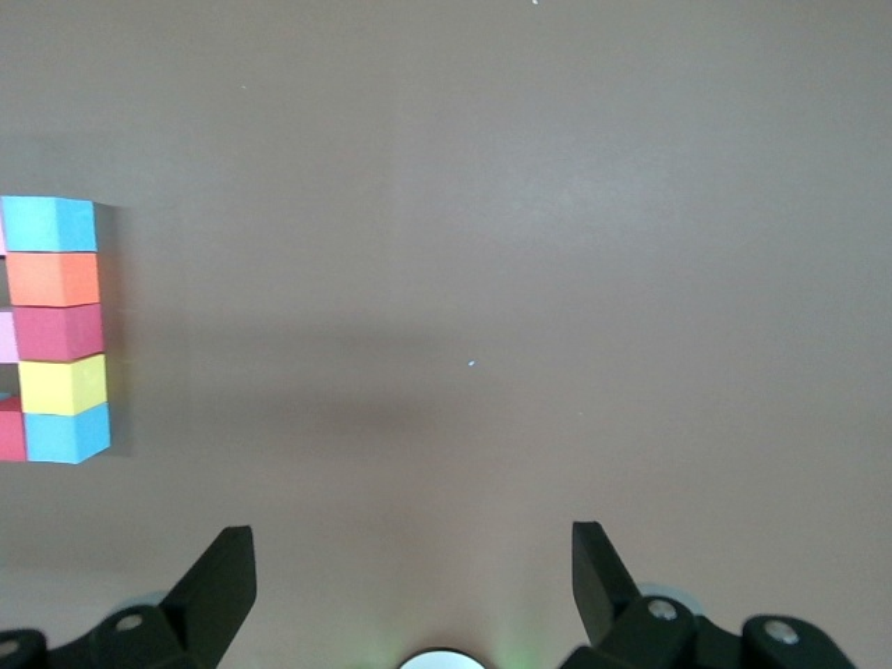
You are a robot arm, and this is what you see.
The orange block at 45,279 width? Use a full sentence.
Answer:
The span of the orange block at 45,279 from edge to edge is 59 millimetres.
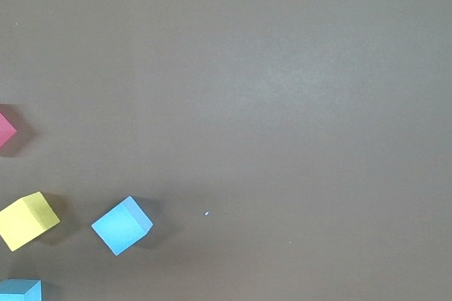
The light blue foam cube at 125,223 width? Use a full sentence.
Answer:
The span of the light blue foam cube at 125,223 from edge to edge is 72 millimetres.
